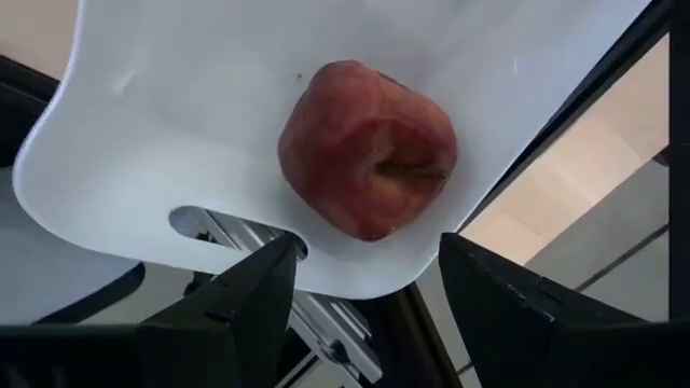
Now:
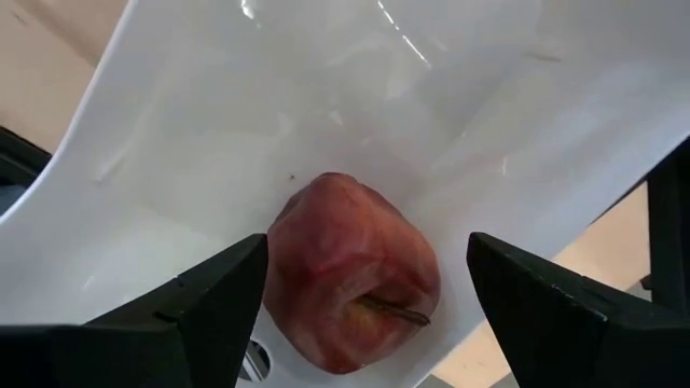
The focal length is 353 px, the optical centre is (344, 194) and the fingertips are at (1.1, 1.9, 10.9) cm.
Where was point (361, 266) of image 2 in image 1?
[373, 132]
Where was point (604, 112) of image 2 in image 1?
out of view
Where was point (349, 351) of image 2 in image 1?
[378, 219]
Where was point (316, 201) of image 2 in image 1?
[321, 84]
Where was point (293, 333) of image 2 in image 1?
[322, 207]
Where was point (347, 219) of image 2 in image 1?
[353, 90]
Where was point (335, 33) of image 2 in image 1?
out of view
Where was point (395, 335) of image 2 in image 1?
[419, 197]
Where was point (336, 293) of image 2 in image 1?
[355, 163]
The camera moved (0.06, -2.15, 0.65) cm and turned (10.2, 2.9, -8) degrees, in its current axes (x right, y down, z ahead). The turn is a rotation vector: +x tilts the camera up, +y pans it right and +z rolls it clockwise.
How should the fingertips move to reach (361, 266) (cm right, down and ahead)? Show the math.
Match in image 1: (373, 132)
Lens distortion: small
Corrected for the turn = (373, 132) rotated by (-10.2, -2.9, 8) degrees = (359, 199)
Shift in y = 199 - 266 = -67 px
Pixels from centre = 199 - 194 = 5 px
Depth = (focal length · move down - pixels from centre · move ahead) / shift = (353 · (-2.15) - 5 · 0.65) / (-67) = (-758.95 - 3.25) / (-67) = -762.2 / (-67) = 11.4 cm
Right of the camera = (x - centre x) · depth / focal length = (361 - 344) · 11.4 / 353 = 0.5 cm
Down from the camera = (y - centre y) · depth / focal length = (266 - 194) · 11.4 / 353 = 2.3 cm
Offset = (right, down, depth) - fingertips = (0.5, 2.3, 11.4) - (1.1, 1.9, 10.9) = (-0.6, 0.4, 0.5) cm
Between the fingers? yes
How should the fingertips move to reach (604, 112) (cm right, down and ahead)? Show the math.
Match in image 1: out of view, so can't triangulate
Estimated depth ≈ 11.9 cm
Right of the camera = (x - centre x) · depth / focal length = (604 - 344) · 11.9 / 353 = 8.8 cm
Down from the camera = (y - centre y) · depth / focal length = (112 - 194) · 11.9 / 353 = -2.8 cm
Offset = (right, down, depth) - fingertips = (8.8, -2.8, 11.9) - (1.1, 1.9, 10.9) = (7.7, -4.7, 1.0) cm
Between the fingers? no
